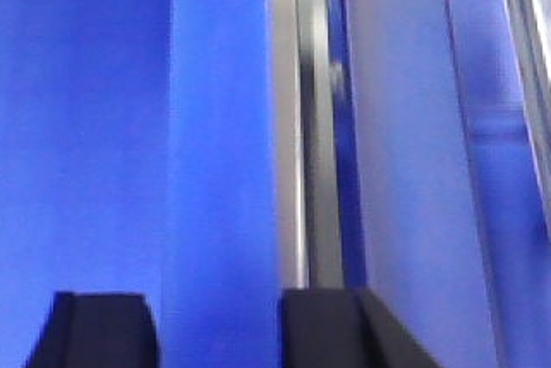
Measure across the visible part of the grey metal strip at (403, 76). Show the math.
Physical size ≈ 3.5 cm
Edge pixels: (352, 84), (454, 70)
Size in the image = √((454 - 352)² + (84 - 70)²) = 103 px
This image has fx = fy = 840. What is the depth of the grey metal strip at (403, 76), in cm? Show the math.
Distance = focal length × physical size / size in the image = 840 × 3.5 / 103 = 28.5 cm
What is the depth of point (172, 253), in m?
0.122
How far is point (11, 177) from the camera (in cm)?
27.9
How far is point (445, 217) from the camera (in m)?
0.268
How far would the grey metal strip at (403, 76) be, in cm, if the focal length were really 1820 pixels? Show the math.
Distance = focal length × physical size / size in the image = 1820 × 3.5 / 103 = 61.8 cm
